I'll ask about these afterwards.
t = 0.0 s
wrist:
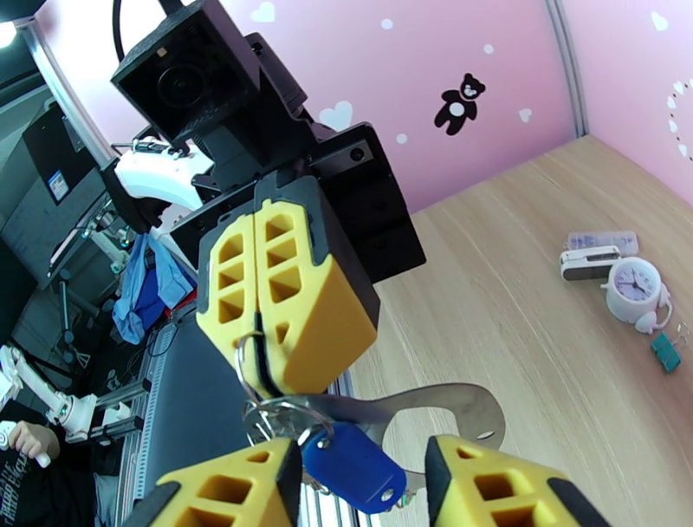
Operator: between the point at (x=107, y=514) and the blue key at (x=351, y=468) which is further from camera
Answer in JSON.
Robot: {"estimate": "point at (x=107, y=514)"}
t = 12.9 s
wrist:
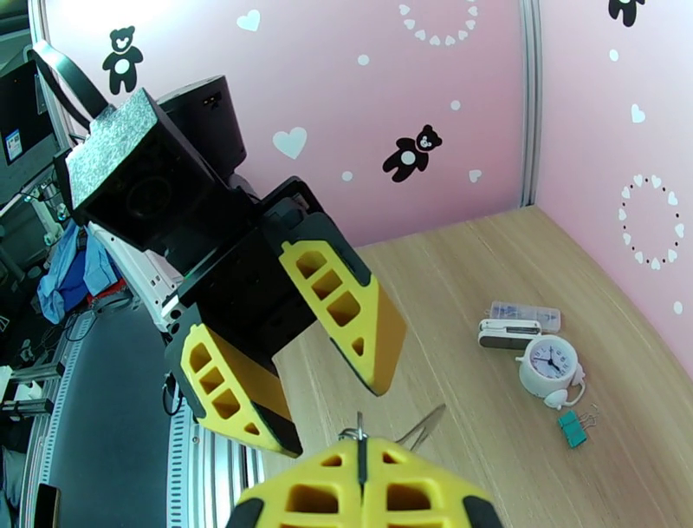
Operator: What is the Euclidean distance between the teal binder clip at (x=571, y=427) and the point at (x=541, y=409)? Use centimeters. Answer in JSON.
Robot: {"estimate_cm": 5.7}
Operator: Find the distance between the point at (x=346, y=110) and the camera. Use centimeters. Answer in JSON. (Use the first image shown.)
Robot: {"estimate_cm": 68.0}
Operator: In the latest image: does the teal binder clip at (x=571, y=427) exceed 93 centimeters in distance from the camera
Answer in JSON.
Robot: {"estimate": false}
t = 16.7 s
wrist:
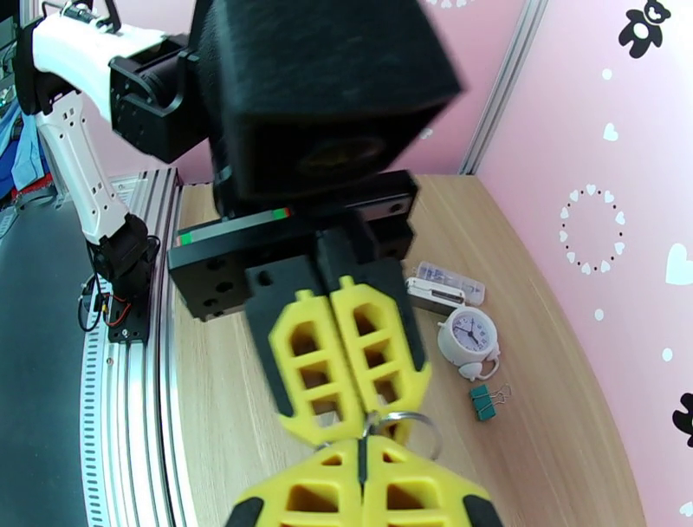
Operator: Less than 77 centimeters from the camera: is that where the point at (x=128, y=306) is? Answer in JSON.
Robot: {"estimate": true}
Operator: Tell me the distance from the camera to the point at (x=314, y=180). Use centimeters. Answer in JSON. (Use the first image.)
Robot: {"estimate_cm": 12.1}
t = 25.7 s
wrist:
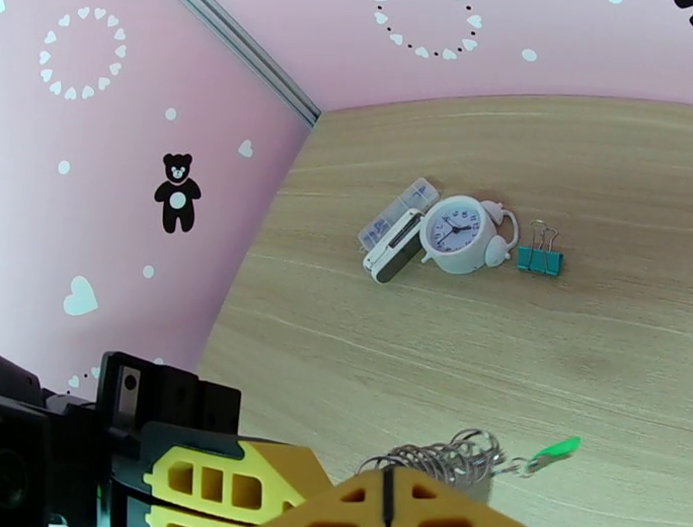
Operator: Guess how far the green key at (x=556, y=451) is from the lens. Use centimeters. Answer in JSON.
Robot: {"estimate_cm": 34.0}
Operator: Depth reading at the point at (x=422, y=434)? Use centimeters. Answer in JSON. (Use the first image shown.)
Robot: {"estimate_cm": 42.8}
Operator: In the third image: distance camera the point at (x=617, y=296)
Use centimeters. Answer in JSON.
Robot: {"estimate_cm": 52.9}
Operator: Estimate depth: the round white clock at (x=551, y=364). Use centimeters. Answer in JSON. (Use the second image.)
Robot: {"estimate_cm": 46.3}
